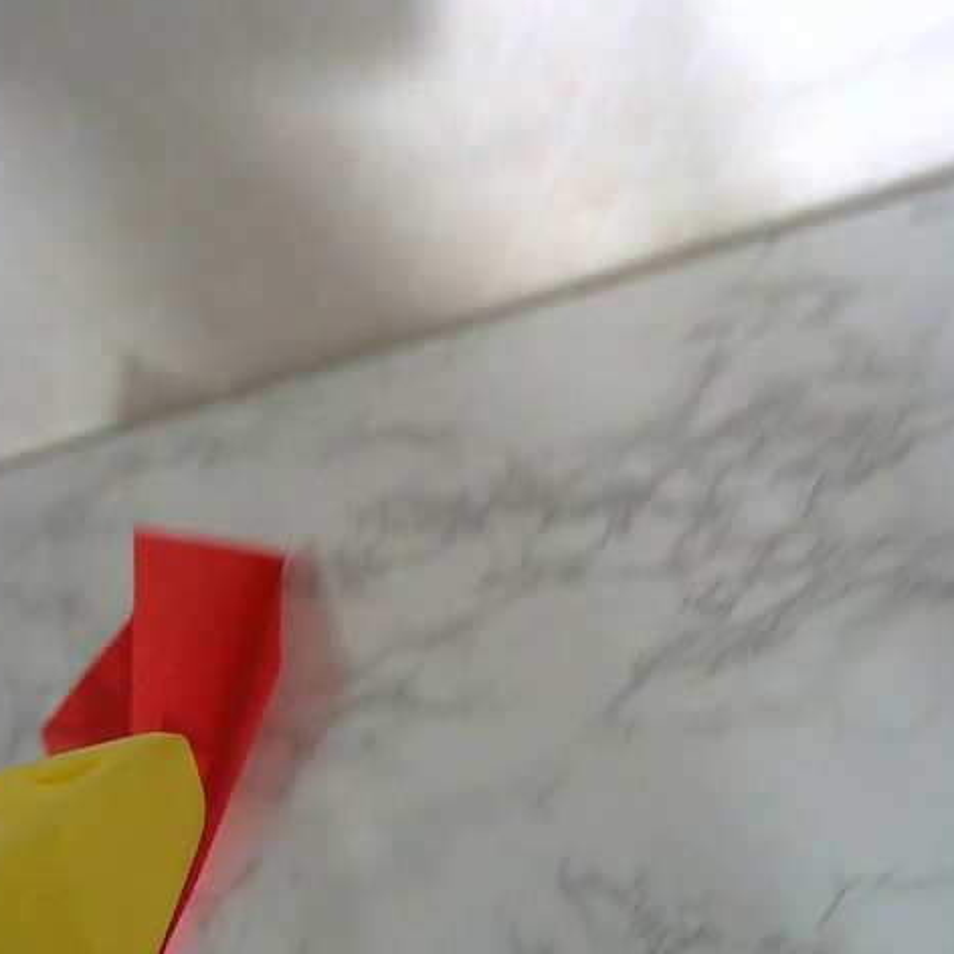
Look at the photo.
Input: What left-right shift would put the TCP in line with the paper plane at (193, 661)? A rough figure will do. Say it as you would aloud.
Output: left: seventeen centimetres
Input: If we only count the gripper's forward direction, how far is the paper plane at (193, 661) from the fingertips? A rough figure will do. Say it as you would aloud.
Output: twenty-one centimetres
